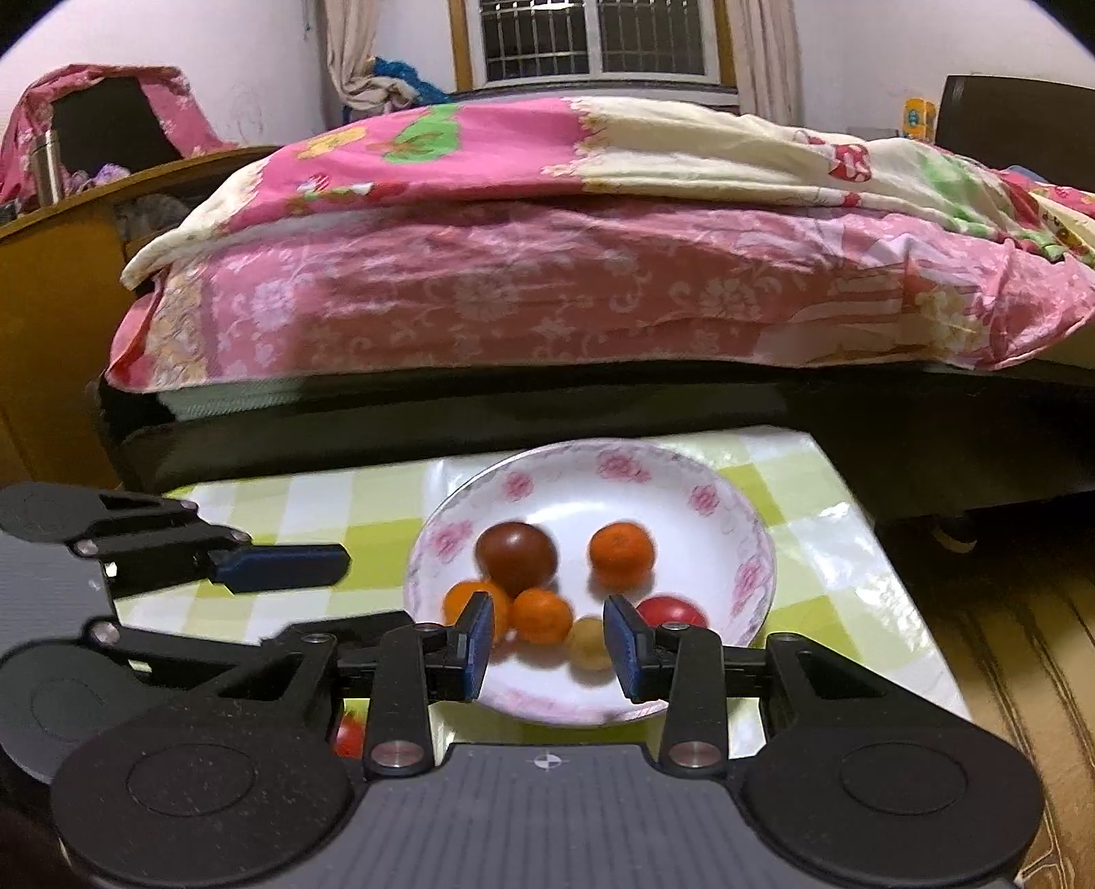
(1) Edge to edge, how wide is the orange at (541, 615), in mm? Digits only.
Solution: 28
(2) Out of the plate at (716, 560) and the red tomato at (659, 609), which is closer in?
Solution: red tomato
